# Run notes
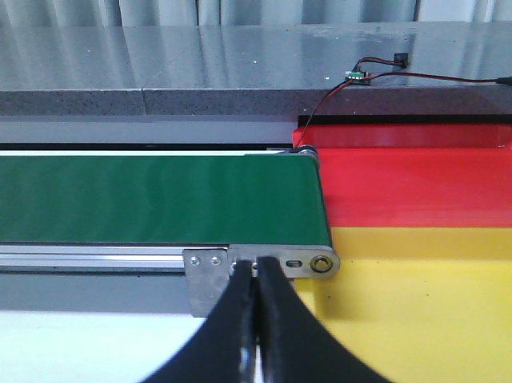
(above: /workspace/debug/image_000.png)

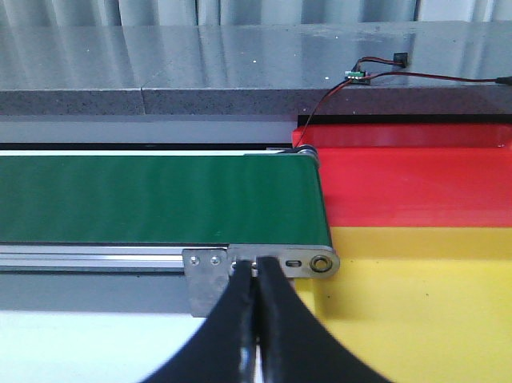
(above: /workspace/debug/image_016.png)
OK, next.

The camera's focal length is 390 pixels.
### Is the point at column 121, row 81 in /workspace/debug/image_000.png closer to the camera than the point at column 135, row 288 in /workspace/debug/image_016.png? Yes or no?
No.

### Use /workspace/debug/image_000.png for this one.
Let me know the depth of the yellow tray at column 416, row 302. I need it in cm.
32 cm.

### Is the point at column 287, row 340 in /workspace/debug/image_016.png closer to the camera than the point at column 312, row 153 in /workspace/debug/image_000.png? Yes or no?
Yes.

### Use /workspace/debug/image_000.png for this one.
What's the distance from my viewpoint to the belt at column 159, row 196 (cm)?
35 cm.

